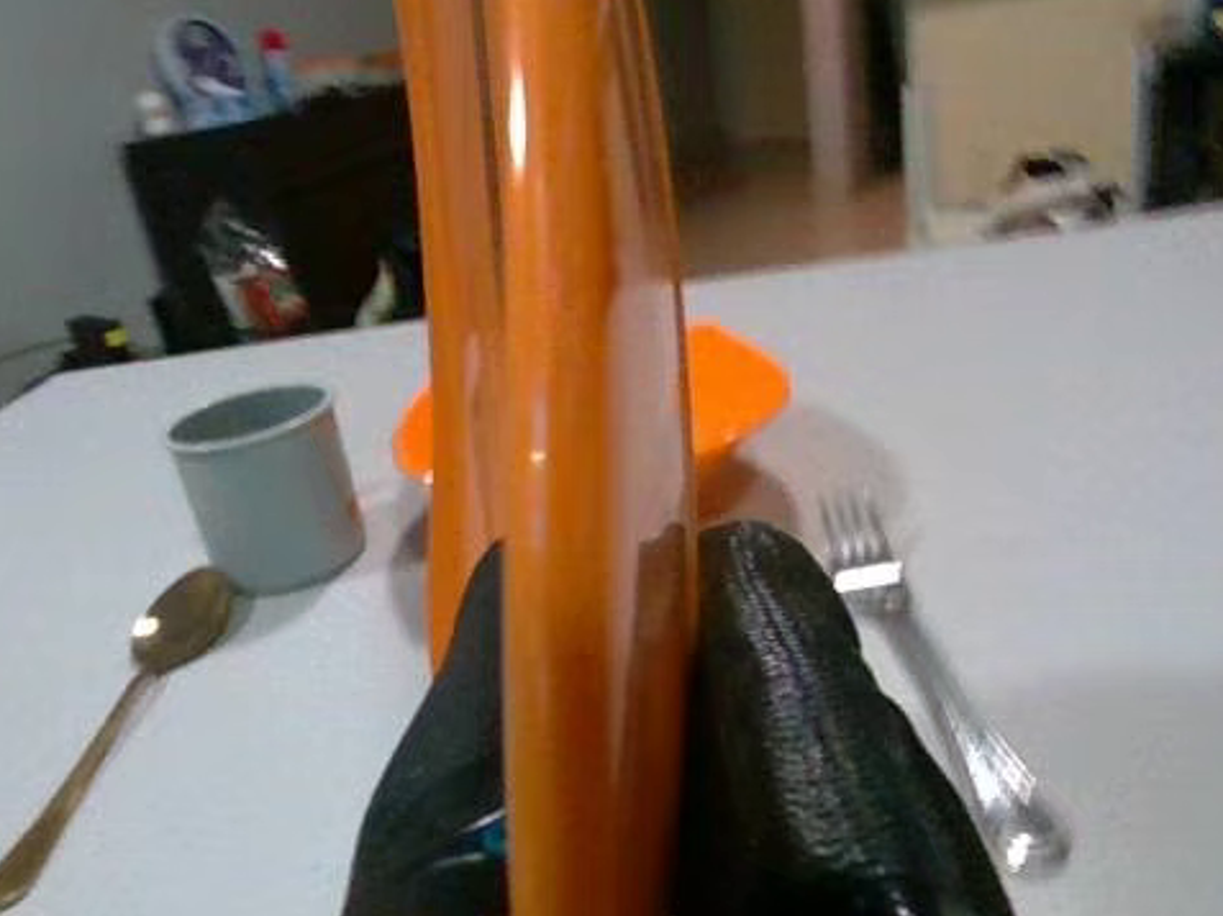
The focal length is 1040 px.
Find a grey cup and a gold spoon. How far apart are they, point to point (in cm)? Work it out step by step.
Grey cup: pixel (257, 452), depth ≈ 45.4 cm
Gold spoon: pixel (188, 617), depth ≈ 45.6 cm
Gap across the image ≈ 7.8 cm
Depth gap = 45.6 − 45.4 = 0.2 cm
Distance = √(gap across the image² + depth gap²) = √(7.8² + 0.2²) = 7.8 cm
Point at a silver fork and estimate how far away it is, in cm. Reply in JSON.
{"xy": [1021, 824], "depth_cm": 28.2}
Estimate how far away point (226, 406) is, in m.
0.509
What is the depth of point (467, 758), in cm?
6.5
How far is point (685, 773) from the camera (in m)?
0.068
